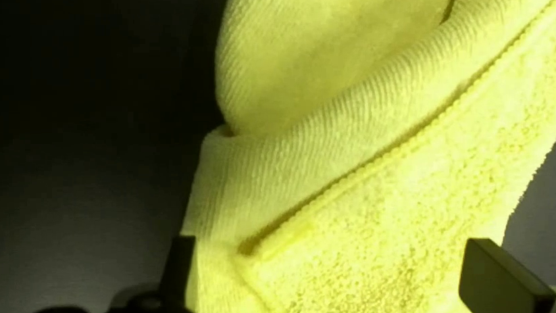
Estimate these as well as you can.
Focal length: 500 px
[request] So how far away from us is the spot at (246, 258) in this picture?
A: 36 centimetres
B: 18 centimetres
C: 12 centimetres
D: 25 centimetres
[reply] B
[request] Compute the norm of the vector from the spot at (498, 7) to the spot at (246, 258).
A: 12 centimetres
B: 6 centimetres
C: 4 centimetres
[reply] A
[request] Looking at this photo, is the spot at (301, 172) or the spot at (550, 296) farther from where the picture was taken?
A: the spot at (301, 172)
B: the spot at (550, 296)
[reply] A
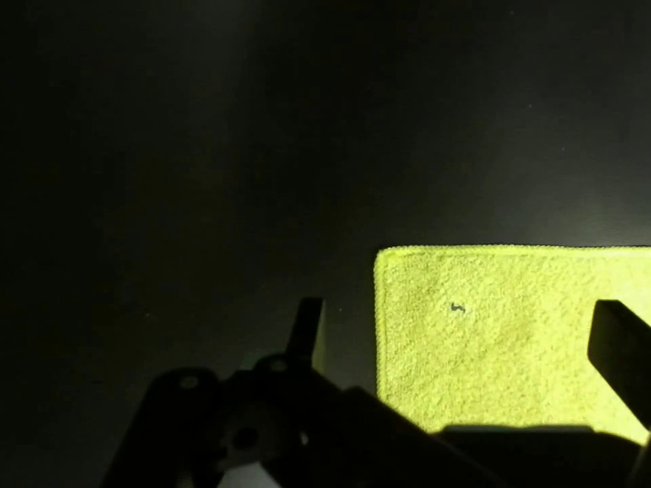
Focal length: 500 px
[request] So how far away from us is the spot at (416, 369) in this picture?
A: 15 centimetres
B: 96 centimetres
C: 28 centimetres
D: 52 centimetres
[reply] C
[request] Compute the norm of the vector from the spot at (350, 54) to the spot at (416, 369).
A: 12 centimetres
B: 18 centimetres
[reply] B
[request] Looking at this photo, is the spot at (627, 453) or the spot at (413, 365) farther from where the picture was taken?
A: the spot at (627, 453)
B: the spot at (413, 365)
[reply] B
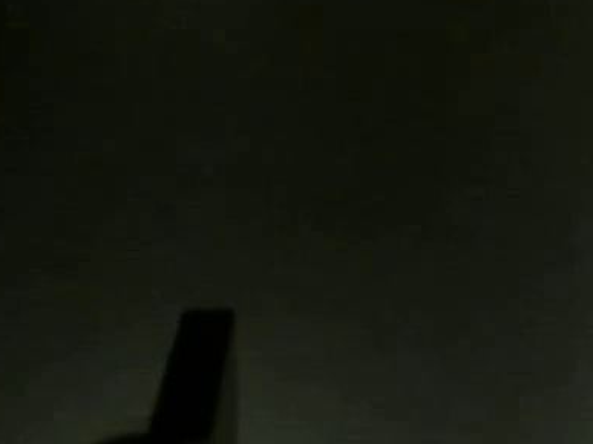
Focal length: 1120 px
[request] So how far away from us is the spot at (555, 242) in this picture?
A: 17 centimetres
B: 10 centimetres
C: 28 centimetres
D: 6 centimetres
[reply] C
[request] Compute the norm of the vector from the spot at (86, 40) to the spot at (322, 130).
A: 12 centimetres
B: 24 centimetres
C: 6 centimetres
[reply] C
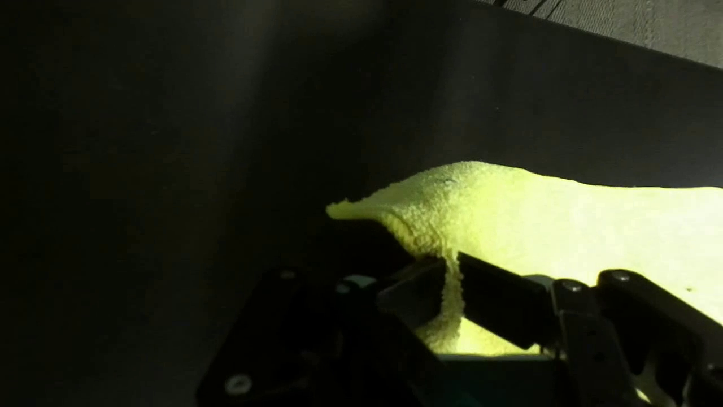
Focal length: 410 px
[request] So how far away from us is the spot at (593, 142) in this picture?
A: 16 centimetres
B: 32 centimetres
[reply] B
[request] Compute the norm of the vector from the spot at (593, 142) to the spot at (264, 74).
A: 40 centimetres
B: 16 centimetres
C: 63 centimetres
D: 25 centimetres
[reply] D
